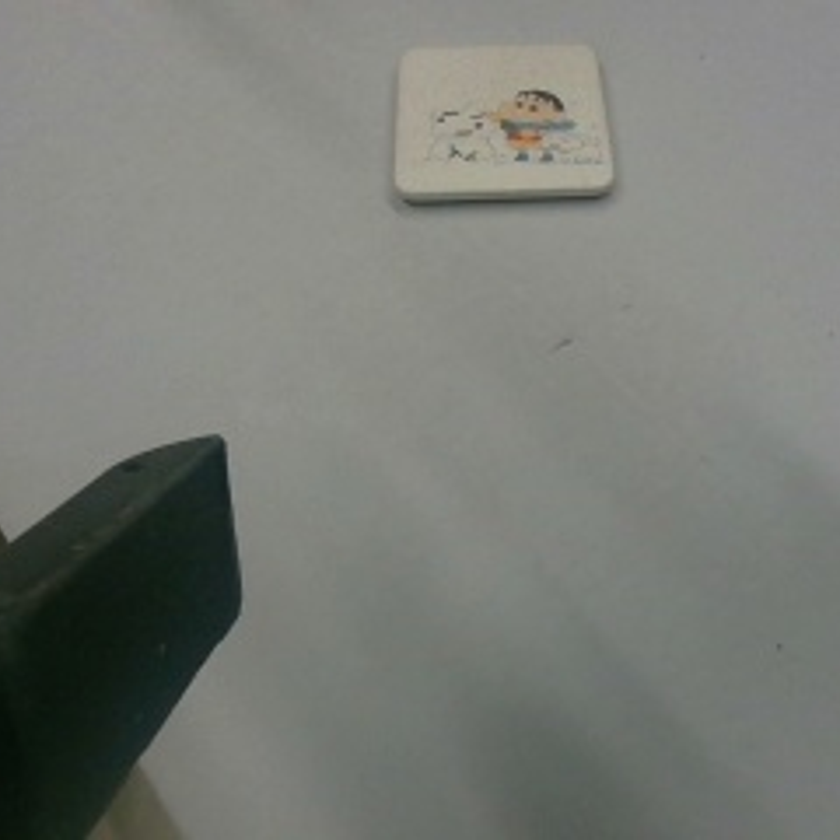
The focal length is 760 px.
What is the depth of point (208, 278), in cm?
18.9
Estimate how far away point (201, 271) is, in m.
0.19
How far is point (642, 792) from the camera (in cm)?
13.7
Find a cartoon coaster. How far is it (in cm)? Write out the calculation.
Position in the image: (498, 124)
Edges: (398, 126), (605, 119)
Size in the image = √((605 − 398)² + (126 − 119)²) = 207 px
Physical size ≈ 5.6 cm
Depth = focal length × physical size ÷ size in the image = 760 × 5.6 ÷ 207 = 20.6 cm
